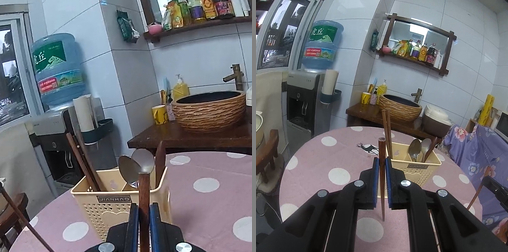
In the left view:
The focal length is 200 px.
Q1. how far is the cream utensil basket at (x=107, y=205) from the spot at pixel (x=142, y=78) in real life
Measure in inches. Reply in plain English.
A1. Straight-line distance, the spot at pixel (x=142, y=78) to the cream utensil basket at (x=107, y=205): 40.3 inches.

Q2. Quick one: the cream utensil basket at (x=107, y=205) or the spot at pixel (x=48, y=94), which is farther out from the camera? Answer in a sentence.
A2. Between the spot at pixel (x=48, y=94) and the cream utensil basket at (x=107, y=205), the object deeper in the scene is the spot at pixel (x=48, y=94).

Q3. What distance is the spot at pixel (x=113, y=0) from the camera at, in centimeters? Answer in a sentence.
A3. Along the camera's viewing axis, the spot at pixel (x=113, y=0) is 101.7 centimeters out.

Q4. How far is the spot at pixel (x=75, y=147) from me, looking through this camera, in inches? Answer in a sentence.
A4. The distance from the camera to the spot at pixel (x=75, y=147) is 13.0 inches.

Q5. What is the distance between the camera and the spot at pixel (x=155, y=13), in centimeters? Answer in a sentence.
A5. The spot at pixel (x=155, y=13) appears at a camera distance of 119.1 centimeters.

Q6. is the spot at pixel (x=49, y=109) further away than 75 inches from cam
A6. nope

